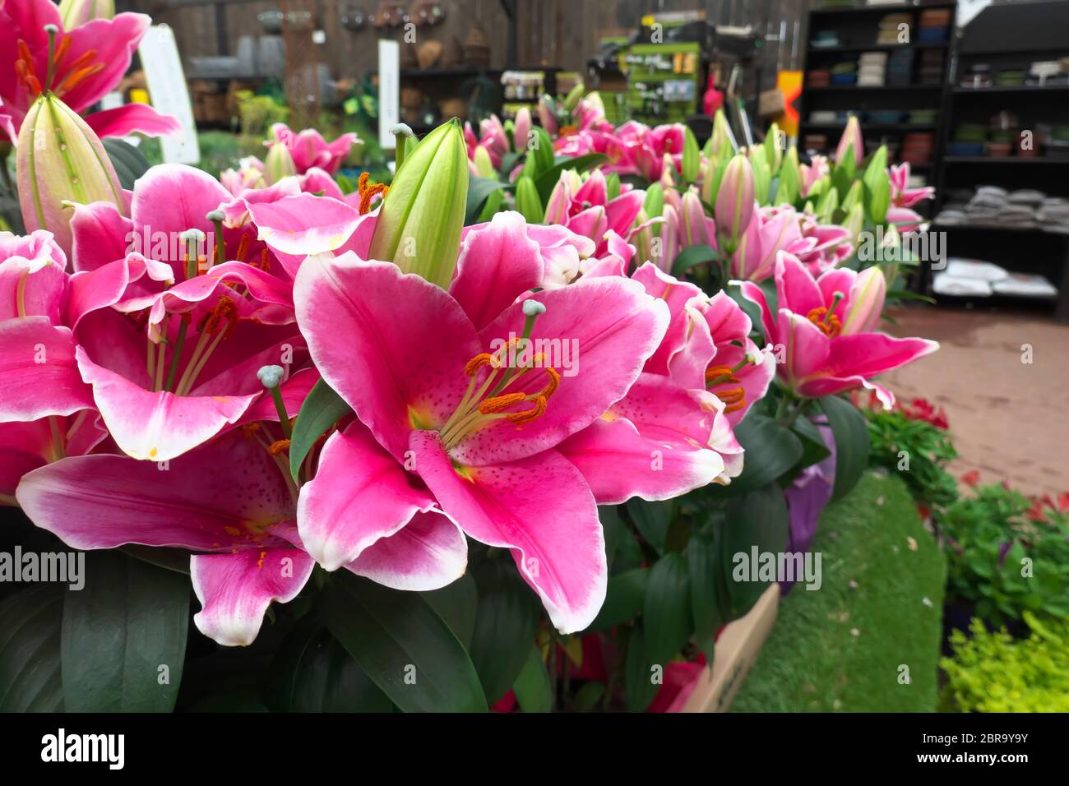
### Say how far the green lily bud near (426, 209) is from the lily petal near (529, 523). (in centimetres)
15.0 cm.

### Report the depth value at the lily petal near (529, 523). (in centimetres)
46.2 cm.

### Compute the depth of the green lily bud near (426, 209) in camera coordinates. (in centimetres)
45.8 cm.

### Under 33 cm from the camera, the point at (4, 352)? Return a boolean.
False

### Straight-line distance, the point at (4, 352) to the point at (6, 399), in centimetres?
2.3 cm.

### In this picture, how far from the camera is the point at (68, 487), in centimetres?
45.0 cm.

### Along the viewing direction, how far away is the point at (6, 399), in centimetres?
42.4 cm.

### Checking: how far is the point at (68, 487) from the point at (121, 497), in centimetres?
2.3 cm.

